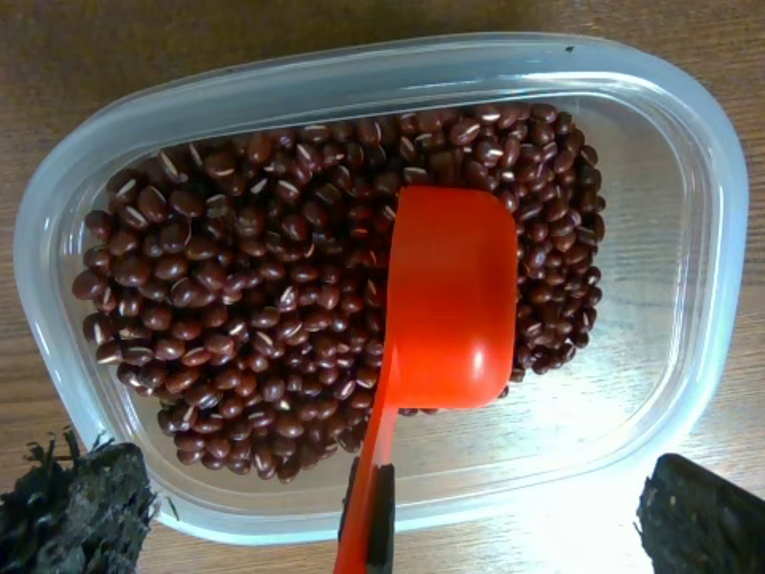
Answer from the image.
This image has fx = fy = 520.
Which side edge of the image, left or right, would the container at <569, 439> reach first if pushed sideways along the shortest route out?
Answer:
Right
Which half, top or bottom, does the container at <569, 439> occupy after the frame is given a three-quarter turn clockwise?
Answer:
Top
